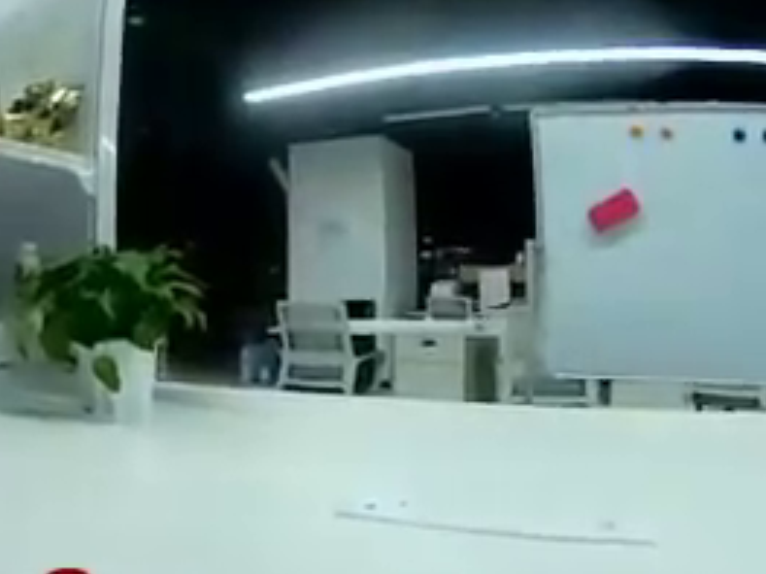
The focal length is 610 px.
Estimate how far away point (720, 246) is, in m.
1.045
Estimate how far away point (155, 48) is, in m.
3.697
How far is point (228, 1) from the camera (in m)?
3.145
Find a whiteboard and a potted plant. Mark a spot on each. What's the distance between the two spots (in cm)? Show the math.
Whiteboard: pixel (752, 269), depth ≈ 101.1 cm
Potted plant: pixel (106, 307), depth ≈ 98.3 cm
Gap across the image ≈ 125.6 cm
Depth gap = 101.1 − 98.3 = 2.8 cm
Total distance = √(gap across the image² + depth gap²) = √(125.6² + 2.8²) = 125.6 cm
